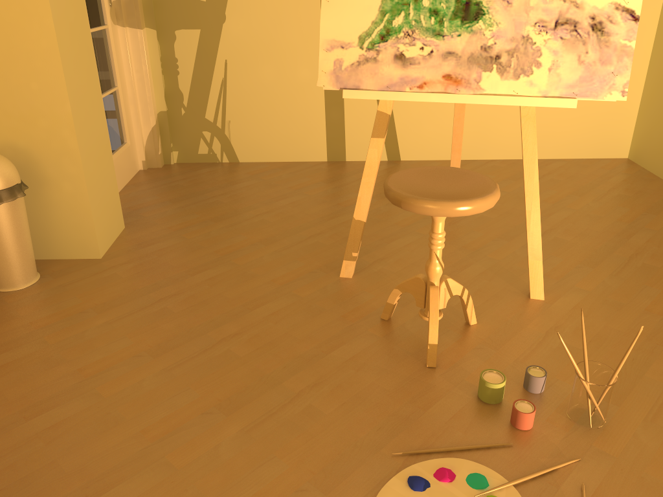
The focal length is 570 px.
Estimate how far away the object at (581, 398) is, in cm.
156.6
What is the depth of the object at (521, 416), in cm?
157.0
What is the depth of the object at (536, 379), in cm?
170.6
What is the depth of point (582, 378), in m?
1.530
